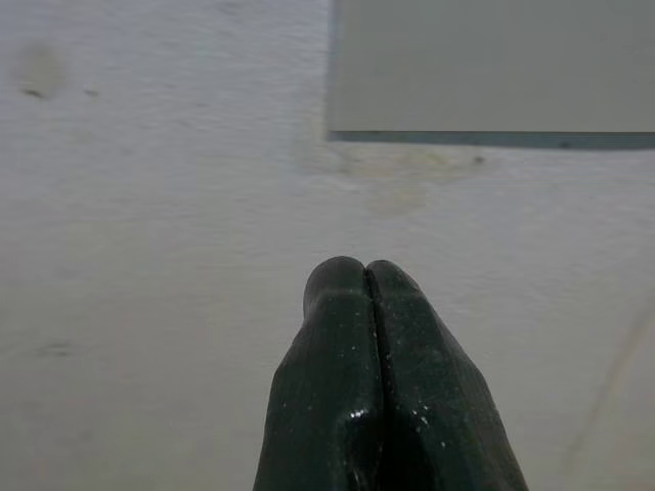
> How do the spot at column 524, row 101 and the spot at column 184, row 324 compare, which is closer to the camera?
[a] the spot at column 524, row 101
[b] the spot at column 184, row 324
[a]
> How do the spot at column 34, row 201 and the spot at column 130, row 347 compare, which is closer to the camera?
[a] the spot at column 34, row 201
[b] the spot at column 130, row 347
[a]
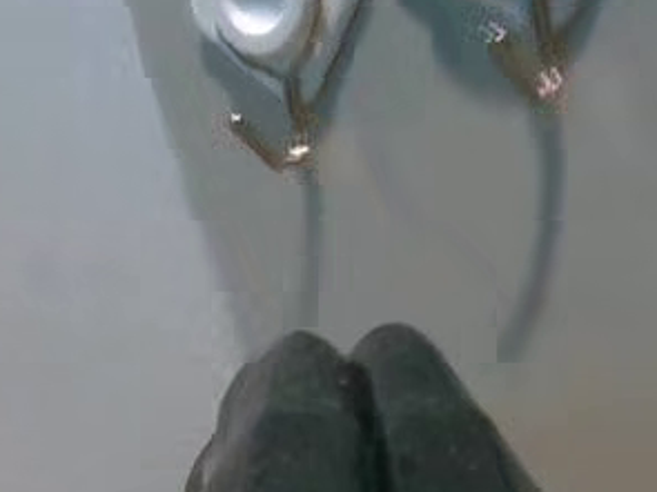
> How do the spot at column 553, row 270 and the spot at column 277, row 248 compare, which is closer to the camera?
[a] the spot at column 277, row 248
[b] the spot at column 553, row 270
[b]
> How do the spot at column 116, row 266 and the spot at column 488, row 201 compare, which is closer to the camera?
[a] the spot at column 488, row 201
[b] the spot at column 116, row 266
[a]
